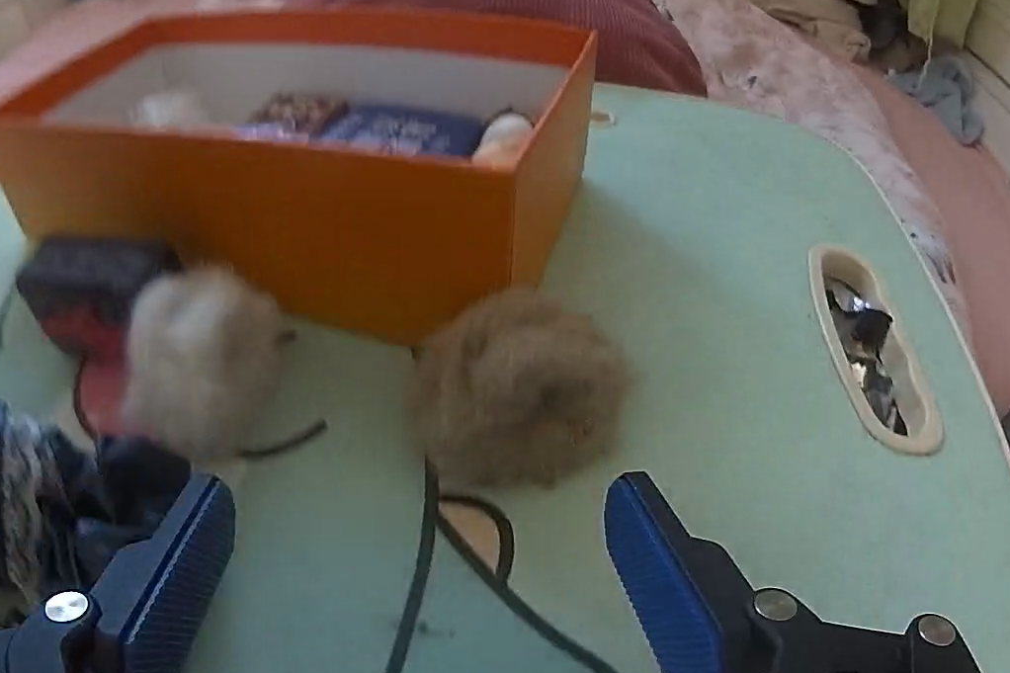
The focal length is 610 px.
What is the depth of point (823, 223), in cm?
23.2
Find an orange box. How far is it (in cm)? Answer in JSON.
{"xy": [378, 244], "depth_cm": 16.4}
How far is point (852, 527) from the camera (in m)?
0.13
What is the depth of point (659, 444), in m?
0.16
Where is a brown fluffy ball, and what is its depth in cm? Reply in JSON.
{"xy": [520, 387], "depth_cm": 13.6}
